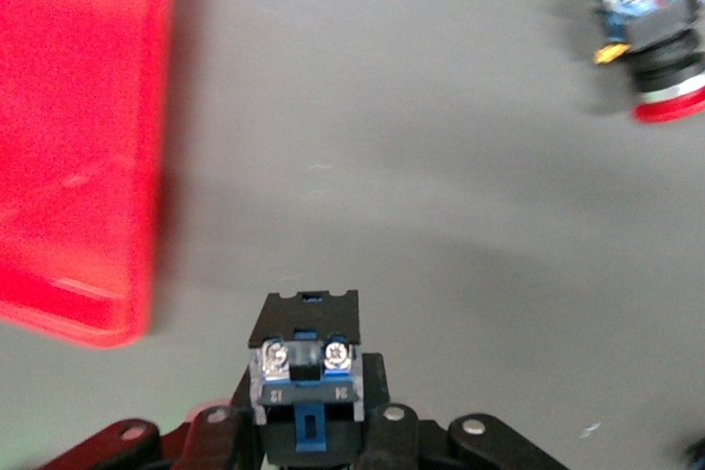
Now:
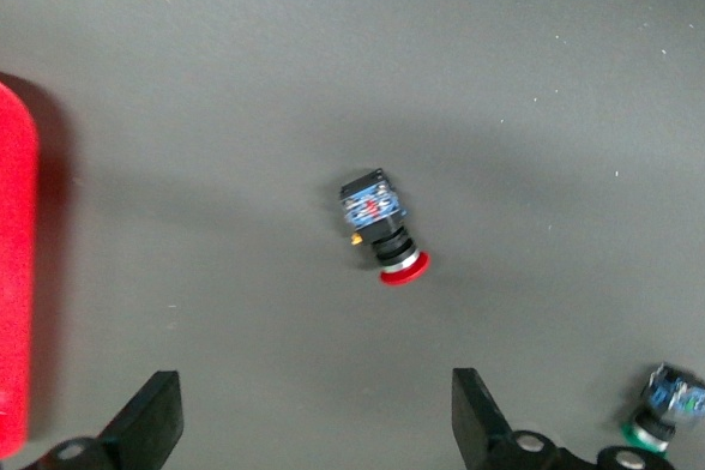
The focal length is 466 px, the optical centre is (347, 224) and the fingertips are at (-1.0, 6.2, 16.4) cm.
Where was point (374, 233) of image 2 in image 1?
[650, 30]
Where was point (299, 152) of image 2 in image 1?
out of view
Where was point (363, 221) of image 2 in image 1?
[638, 7]
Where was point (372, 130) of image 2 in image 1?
out of view
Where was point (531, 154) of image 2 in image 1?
out of view
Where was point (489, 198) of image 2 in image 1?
out of view
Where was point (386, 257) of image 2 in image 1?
[655, 75]
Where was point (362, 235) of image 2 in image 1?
[628, 36]
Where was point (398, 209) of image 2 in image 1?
out of view
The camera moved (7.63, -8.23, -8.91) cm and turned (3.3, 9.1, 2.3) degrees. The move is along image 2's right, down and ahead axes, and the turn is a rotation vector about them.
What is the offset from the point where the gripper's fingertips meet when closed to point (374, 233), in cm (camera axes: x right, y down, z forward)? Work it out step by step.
Same point in image 1: (650, 30)
Lens distortion: small
Without the rotation = (650, 30) rotated by (-3.3, -9.1, -2.3) degrees = (542, 66)
Parallax in x = 542 − 374 = 168 px
Pixels from centre = 542 − 347 = 195 px
Depth = (focal length × move right − pixels from centre × move ahead) / parallax = (466 × 7.63 − 195 × (-8.91)) / 168 = (3555.58 − (-1737.45)) / 168 = 5293.03 / 168 = 31.5 cm
Right of the camera = (x − centre x) × depth / focal length = (374 − 347) × 31.5 / 466 = 1.8 cm
Down from the camera = (y − centre y) × depth / focal length = (233 − 224) × 31.5 / 466 = 0.6 cm
From the fingertips = (right, down, depth) − fingertips = (1.8, 0.6, 31.5) − (-1.0, 6.2, 16.4) = (2.8, -5.6, 15.1) cm
Between the fingers? no
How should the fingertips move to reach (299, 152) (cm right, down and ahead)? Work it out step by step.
Same point in image 1: out of view, so can't triangulate
Depth by eye ≈ 31.6 cm
Right of the camera = (x − centre x) × depth / focal length = (299 − 347) × 31.6 / 466 = -3.3 cm
Down from the camera = (y − centre y) × depth / focal length = (152 − 224) × 31.6 / 466 = -4.9 cm
From the fingertips = (right, down, depth) − fingertips = (-3.3, -4.9, 31.6) − (-1.0, 6.2, 16.4) = (-2.3, -11.1, 15.2) cm
Between the fingers? no
